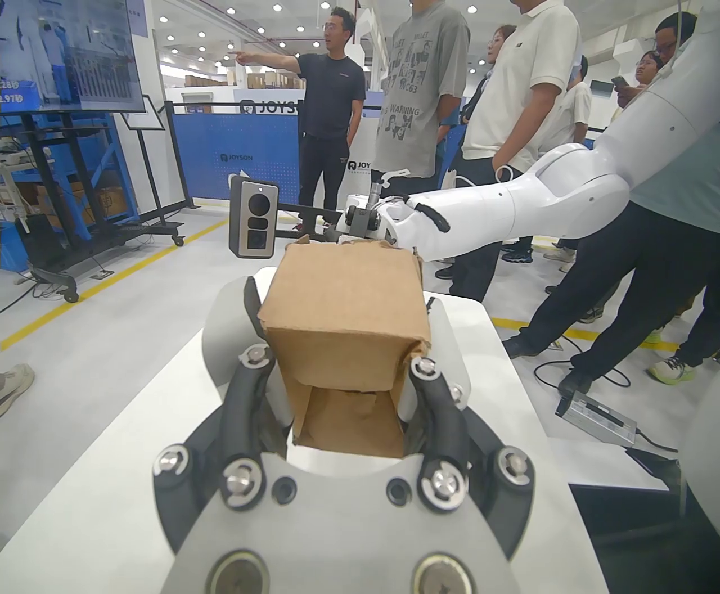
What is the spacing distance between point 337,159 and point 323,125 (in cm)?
26.9

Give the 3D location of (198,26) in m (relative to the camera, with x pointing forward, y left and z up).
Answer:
(3.626, 2.147, 4.078)

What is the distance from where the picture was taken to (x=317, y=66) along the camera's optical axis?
1832 mm

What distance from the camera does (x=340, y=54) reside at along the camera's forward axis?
177.6 centimetres

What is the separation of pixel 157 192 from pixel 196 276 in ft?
5.52

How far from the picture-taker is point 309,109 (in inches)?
79.31

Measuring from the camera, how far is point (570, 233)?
35.2 cm

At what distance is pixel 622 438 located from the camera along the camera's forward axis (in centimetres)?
93.0

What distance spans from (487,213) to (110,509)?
53.0 centimetres

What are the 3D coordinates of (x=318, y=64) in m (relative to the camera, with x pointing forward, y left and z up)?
(1.822, 0.183, 1.675)

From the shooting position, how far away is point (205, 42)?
381.6 centimetres

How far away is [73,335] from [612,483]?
2.15 m

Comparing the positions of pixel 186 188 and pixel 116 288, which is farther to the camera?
pixel 186 188

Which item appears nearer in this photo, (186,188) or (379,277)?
(379,277)

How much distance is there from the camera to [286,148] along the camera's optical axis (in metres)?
2.79

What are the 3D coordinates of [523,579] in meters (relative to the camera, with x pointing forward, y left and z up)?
(0.234, -0.176, -0.271)

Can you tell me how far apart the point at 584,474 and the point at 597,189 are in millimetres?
619

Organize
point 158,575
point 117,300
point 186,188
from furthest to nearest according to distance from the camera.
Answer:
point 186,188 → point 117,300 → point 158,575

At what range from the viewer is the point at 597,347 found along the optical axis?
111.6 cm

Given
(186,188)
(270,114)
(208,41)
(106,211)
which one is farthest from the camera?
(208,41)

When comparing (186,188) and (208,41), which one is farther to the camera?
(208,41)

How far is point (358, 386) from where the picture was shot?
0.394 ft

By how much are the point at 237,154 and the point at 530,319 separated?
3170mm
